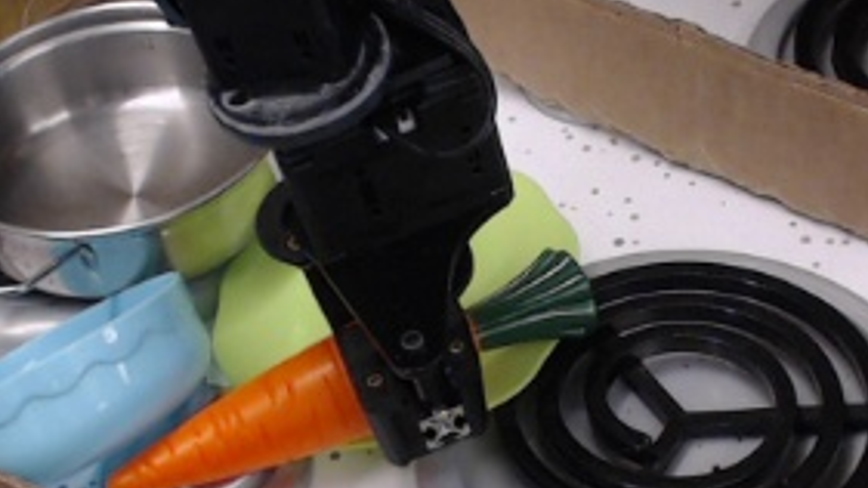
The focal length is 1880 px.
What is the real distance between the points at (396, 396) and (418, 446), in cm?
3.1
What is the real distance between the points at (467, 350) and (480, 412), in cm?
3.2
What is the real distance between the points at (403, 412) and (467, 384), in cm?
1.6
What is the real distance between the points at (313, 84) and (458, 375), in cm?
7.6
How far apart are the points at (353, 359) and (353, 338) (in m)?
0.062
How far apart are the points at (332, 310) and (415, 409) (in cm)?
5.8
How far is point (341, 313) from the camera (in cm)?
46.5
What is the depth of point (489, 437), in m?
0.443
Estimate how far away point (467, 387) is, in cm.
41.8
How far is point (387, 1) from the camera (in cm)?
37.1
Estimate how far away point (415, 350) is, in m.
0.389
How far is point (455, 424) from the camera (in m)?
0.401
